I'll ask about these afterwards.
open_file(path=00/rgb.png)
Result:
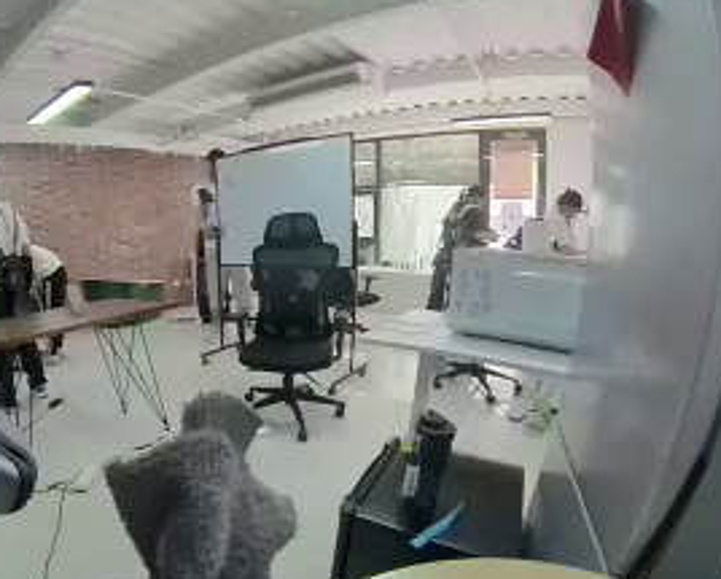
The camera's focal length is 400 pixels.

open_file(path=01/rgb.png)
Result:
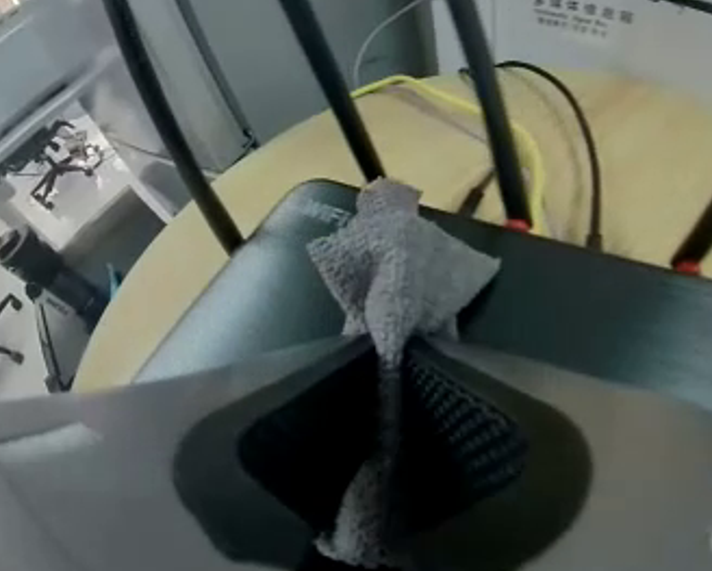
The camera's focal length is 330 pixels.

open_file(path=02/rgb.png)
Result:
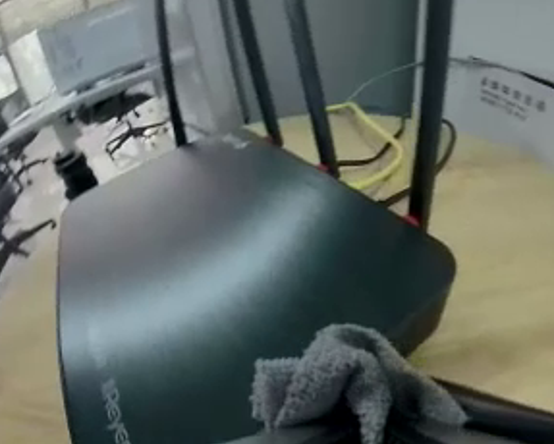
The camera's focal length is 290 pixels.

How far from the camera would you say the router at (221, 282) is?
Maybe 0.13m.

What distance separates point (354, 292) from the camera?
0.11m, roughly.

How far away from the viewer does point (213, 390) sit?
Somewhere near 0.09m.

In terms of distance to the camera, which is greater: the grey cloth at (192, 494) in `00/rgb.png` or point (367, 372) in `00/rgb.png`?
Probably point (367, 372) in `00/rgb.png`.

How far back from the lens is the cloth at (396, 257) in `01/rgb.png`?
Looks like 0.11m.

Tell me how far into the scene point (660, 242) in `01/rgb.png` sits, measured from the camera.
It's about 0.15m away.

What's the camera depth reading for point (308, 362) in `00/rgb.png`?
Looks like 2.18m.

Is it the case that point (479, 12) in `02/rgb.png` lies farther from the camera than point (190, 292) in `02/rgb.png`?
Yes

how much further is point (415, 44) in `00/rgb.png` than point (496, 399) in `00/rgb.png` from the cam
About 1.08m.

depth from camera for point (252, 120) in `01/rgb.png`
Roughly 0.33m.

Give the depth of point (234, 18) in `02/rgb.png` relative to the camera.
0.40m or so.

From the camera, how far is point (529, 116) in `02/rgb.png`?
The depth is 0.25m.

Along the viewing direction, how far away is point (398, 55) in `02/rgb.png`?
I'd estimate 0.57m.

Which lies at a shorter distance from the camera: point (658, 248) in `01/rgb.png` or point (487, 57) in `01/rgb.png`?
Point (487, 57) in `01/rgb.png`, I think.

